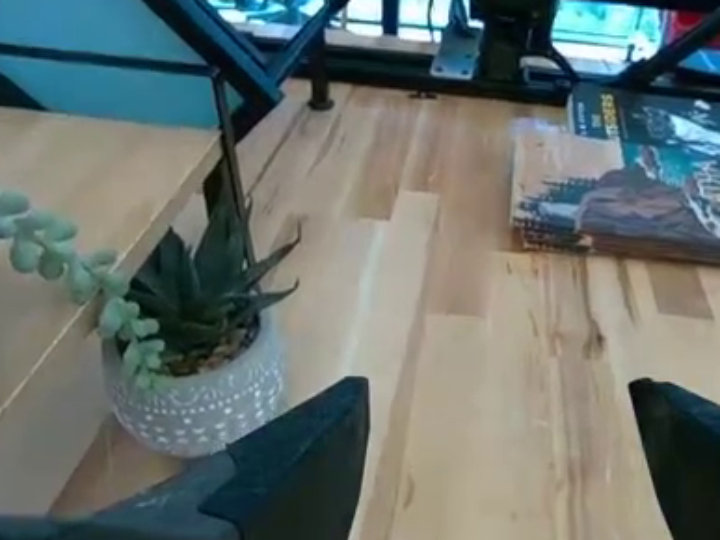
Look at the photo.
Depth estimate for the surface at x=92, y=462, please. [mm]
364mm
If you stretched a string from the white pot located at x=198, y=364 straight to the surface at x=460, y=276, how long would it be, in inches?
9.0in
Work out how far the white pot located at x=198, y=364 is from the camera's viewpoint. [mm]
328mm
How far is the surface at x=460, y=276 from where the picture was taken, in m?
0.481m
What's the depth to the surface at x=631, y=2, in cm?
97.7cm
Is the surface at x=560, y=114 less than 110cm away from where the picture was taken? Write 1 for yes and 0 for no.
1
